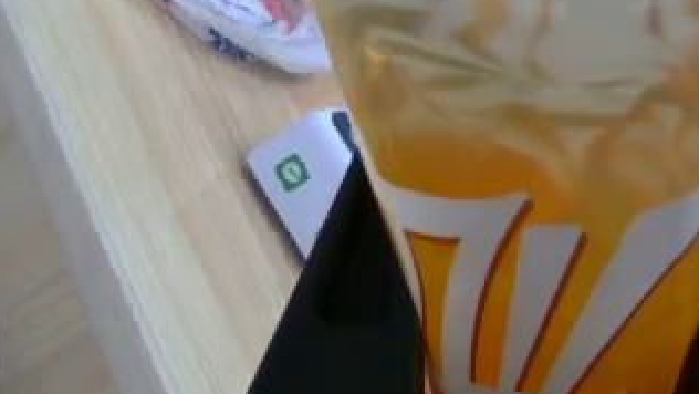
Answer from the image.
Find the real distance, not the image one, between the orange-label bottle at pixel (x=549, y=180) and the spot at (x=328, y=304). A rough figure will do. Estimated: 3 centimetres.
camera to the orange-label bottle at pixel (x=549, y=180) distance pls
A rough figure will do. The camera is 7 centimetres from the orange-label bottle at pixel (x=549, y=180).
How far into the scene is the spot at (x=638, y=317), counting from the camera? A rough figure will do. That's 7 centimetres.
